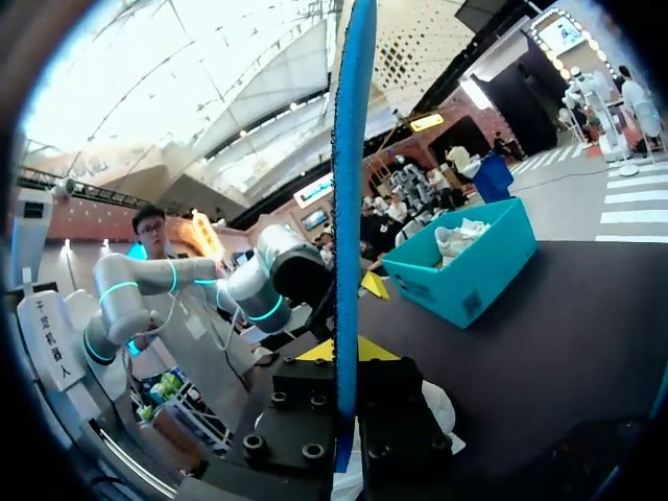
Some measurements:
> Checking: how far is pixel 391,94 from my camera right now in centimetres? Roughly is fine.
About 533 cm from the camera.
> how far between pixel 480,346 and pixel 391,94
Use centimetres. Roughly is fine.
roughly 728 cm
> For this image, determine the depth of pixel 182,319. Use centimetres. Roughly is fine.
Its depth is about 77 cm.
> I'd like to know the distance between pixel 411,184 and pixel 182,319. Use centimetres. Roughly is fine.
Roughly 450 cm in a straight line.
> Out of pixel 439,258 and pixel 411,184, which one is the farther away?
Looks like pixel 411,184.
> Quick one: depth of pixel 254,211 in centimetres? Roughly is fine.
Roughly 718 cm from the viewpoint.
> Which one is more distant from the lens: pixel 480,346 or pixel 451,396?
I'd go with pixel 480,346.
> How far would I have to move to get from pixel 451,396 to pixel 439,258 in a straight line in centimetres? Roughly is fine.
Somewhere around 55 cm.
